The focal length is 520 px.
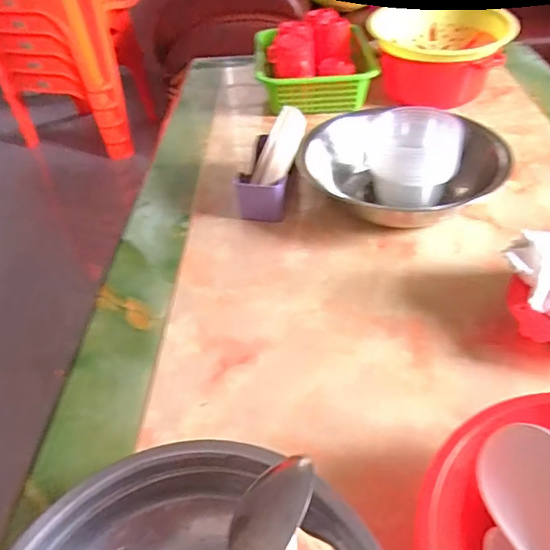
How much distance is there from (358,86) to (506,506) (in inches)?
29.48

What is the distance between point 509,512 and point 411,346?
0.668 feet

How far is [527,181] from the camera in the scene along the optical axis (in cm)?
74.7

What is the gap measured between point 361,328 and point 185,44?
1398mm

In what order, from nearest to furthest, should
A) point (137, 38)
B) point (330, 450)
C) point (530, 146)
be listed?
point (330, 450)
point (530, 146)
point (137, 38)

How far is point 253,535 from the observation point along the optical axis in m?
0.245

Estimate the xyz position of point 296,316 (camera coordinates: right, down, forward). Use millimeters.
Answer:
(25, 47, 585)

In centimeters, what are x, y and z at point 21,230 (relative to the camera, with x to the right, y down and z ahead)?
(-106.6, -18.9, 217.0)

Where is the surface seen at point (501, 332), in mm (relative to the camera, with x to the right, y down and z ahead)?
(238, 60, 542)

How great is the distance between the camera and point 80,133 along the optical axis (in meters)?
2.150

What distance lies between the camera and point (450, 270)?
63.1 centimetres

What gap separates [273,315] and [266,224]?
0.182 metres

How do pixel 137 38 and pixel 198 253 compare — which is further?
pixel 137 38

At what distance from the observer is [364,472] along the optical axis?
1.470 ft

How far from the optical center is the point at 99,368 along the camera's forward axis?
54.1 cm

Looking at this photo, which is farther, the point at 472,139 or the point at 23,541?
the point at 472,139

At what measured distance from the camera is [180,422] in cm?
49.2

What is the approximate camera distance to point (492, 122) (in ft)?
2.944

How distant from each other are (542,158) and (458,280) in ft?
1.038

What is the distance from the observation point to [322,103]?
3.107ft

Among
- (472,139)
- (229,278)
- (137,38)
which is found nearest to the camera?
(229,278)

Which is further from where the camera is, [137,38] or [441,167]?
[137,38]

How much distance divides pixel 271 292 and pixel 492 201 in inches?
13.61
